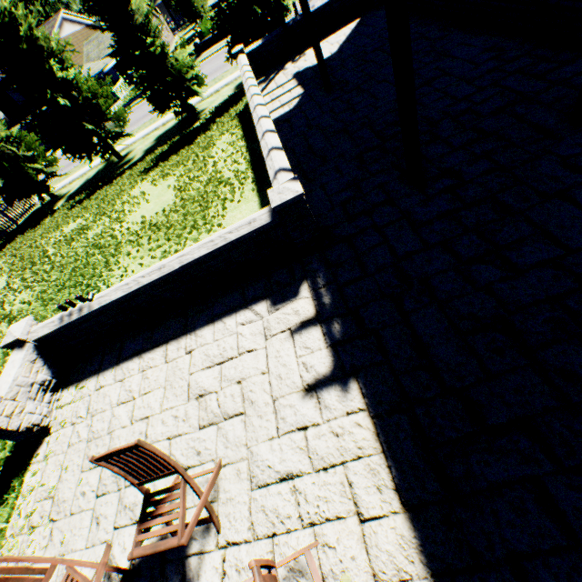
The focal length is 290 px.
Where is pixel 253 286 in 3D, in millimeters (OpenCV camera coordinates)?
(-585, -63, 4508)

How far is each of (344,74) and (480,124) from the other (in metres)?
4.79

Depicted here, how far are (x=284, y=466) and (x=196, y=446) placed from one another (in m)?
1.14

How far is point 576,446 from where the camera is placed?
6.97 feet

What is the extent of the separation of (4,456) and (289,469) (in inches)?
200

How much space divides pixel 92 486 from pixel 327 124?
7576 millimetres

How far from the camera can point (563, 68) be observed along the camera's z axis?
4.41 meters

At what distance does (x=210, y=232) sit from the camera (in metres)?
6.05

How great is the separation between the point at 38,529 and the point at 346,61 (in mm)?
11433

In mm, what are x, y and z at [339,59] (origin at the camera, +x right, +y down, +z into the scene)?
(1412, -6717, 8445)

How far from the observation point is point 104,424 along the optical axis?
416 centimetres

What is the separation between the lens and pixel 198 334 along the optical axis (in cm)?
441

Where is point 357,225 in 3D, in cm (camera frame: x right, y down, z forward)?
(99, -97, 432)

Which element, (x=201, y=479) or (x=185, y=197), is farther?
(x=185, y=197)

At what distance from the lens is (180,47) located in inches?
607

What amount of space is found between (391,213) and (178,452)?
164 inches

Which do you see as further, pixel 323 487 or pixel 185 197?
pixel 185 197

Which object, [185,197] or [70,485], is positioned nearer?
[70,485]

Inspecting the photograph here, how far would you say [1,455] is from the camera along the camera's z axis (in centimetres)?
468

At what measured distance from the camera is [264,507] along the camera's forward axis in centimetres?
273

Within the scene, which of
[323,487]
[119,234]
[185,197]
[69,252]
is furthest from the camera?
[69,252]

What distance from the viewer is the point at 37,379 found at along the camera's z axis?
4.70 m

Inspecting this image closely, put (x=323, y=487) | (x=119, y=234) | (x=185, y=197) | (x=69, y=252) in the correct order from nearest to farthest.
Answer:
1. (x=323, y=487)
2. (x=185, y=197)
3. (x=119, y=234)
4. (x=69, y=252)
